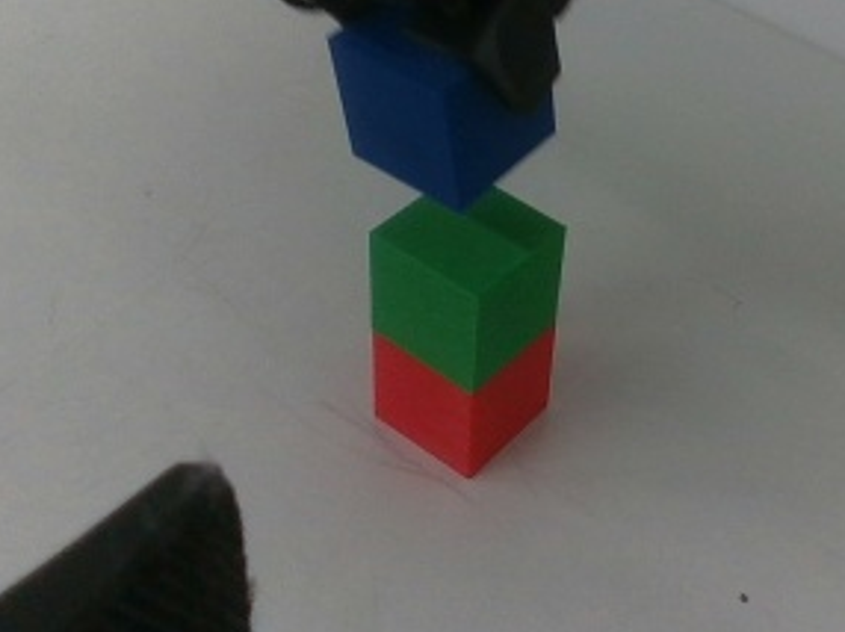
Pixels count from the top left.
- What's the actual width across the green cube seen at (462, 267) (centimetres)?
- approx. 7.4 cm
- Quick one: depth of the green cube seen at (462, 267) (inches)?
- approx. 18.3 in
